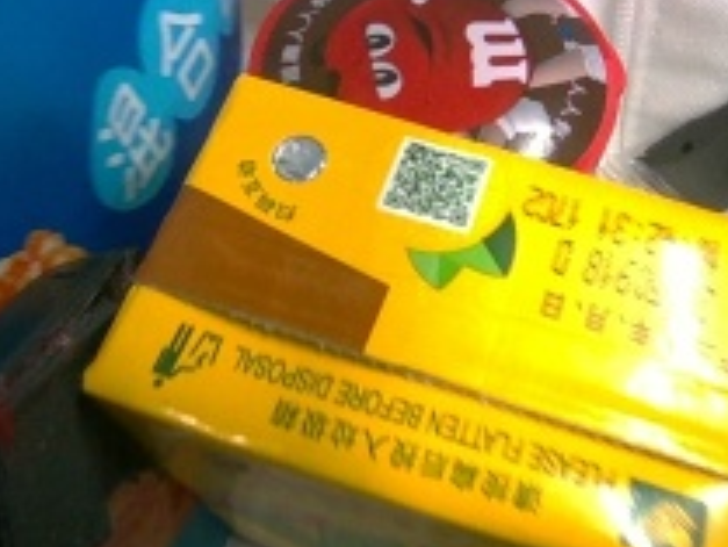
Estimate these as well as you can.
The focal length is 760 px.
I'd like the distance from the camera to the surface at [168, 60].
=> Around 9.4 cm.
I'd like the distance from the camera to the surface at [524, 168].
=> Around 7.5 cm.
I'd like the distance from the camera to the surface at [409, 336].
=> Around 6.5 cm.
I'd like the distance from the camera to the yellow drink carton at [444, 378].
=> Around 6.3 cm.
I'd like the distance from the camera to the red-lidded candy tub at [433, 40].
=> Around 12.7 cm.
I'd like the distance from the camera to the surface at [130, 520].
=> Around 10.8 cm.
